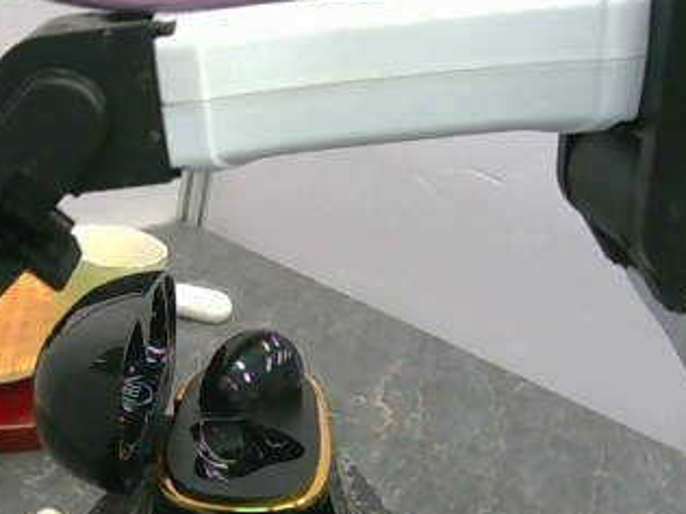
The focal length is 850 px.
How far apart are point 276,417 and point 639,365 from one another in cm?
77.4

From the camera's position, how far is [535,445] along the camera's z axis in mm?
744

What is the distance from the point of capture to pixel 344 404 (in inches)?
28.86

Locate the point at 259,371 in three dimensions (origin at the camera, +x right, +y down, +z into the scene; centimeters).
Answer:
(-1.2, 1.7, 12.5)

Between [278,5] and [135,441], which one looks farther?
[278,5]

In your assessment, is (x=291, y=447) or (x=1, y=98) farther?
(x=1, y=98)

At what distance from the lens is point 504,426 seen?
0.762m

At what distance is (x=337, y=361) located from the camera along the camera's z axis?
808mm

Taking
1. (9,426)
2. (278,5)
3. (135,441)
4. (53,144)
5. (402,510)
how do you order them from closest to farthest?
(135,441) < (53,144) < (278,5) < (9,426) < (402,510)

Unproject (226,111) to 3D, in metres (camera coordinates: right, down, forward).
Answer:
(-0.042, -0.051, 0.310)

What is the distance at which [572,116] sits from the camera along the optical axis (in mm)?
331

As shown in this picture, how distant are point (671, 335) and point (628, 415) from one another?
48.3 cm

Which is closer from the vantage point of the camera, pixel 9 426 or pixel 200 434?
pixel 200 434

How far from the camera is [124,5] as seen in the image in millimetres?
320

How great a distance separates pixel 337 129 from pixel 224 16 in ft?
0.185

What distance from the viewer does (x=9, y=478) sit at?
0.536 meters

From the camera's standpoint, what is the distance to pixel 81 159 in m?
0.294

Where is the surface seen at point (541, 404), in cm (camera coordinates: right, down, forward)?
(18.8, 14.2, 82.2)

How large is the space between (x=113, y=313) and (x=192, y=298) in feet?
2.376

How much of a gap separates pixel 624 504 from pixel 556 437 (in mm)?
94

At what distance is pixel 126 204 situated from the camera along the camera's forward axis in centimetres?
102.3

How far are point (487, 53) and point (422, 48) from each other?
0.077ft

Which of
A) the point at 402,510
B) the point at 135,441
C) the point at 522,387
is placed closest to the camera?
the point at 135,441
